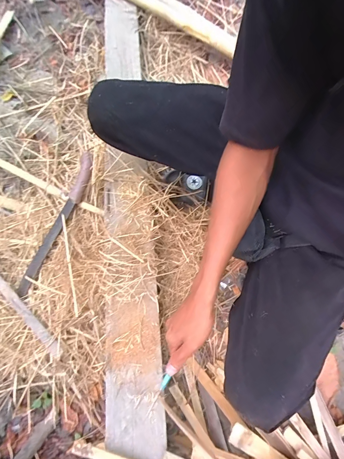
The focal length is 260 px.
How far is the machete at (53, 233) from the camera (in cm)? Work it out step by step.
Edge pixels: (91, 155), (22, 297)
Real span ≈ 40.4 cm
Span in pixels = √((91 - 22)² + (297 - 155)²) = 158 px
Distance from the camera = focal length × real span / span in pixels = 260 × 40.4 / 158 = 66.5 cm
